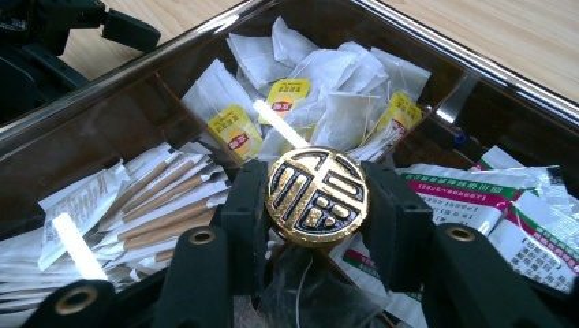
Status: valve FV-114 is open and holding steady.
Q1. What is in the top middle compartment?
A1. tea bags with yellow tags

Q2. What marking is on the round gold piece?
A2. a black character-like design

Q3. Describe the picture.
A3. A black gripper is over a divided dark tray holding tea bags, thin paper-wrapped items and printed packets, with a round gold lid knob in the center.

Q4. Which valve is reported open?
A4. The valve reported open is FV-114.

Q5. Kindly provide the distance between the spot at pixel 473,250 and the round gold knob at 317,196. Tell me briefly.
A5. 0.041 metres or so.

